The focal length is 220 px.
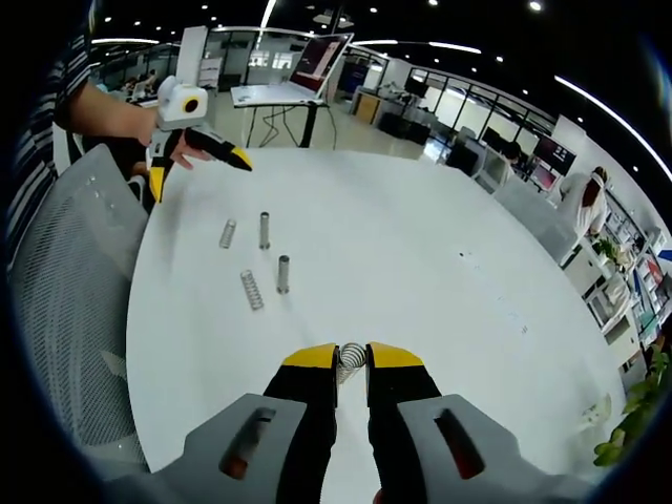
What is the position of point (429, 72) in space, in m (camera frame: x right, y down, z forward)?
(2.164, -4.481, 4.041)

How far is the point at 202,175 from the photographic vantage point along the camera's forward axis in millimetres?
408

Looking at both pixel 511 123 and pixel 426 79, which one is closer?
pixel 511 123

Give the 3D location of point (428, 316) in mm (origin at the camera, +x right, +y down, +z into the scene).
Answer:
(120, 97, 293)

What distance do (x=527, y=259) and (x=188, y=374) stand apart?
835 mm

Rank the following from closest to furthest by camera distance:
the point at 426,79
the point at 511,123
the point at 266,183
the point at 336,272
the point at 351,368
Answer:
1. the point at 351,368
2. the point at 336,272
3. the point at 266,183
4. the point at 511,123
5. the point at 426,79

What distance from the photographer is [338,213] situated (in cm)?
42.0

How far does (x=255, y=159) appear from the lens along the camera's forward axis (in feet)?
1.684

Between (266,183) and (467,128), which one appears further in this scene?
(467,128)

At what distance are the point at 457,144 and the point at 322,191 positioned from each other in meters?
4.737

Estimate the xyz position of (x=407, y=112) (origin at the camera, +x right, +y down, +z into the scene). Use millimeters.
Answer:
(1428, -3088, 4239)

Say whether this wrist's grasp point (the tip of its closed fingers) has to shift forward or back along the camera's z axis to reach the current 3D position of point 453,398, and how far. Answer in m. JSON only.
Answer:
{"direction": "back", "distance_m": 0.073}

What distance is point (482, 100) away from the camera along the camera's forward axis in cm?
370.3

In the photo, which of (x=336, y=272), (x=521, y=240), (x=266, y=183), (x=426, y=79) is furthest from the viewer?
(x=426, y=79)

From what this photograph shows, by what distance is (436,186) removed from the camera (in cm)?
69.2

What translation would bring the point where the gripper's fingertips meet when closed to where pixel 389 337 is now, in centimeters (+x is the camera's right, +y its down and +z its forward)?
(5.0, 4.8, 13.0)

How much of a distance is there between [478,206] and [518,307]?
45.9 cm

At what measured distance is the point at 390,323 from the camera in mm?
271

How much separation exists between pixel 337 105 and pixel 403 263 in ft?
18.167

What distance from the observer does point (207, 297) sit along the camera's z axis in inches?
8.97

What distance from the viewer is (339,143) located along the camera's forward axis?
304.3 centimetres

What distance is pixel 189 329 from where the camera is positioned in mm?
192

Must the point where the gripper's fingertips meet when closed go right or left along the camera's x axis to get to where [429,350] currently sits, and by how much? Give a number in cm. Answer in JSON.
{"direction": "right", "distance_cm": 10.6}

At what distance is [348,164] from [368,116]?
185.66 inches

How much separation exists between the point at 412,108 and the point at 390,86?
884mm

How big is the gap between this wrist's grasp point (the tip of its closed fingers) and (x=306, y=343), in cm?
11.8

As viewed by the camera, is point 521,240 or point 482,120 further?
point 482,120
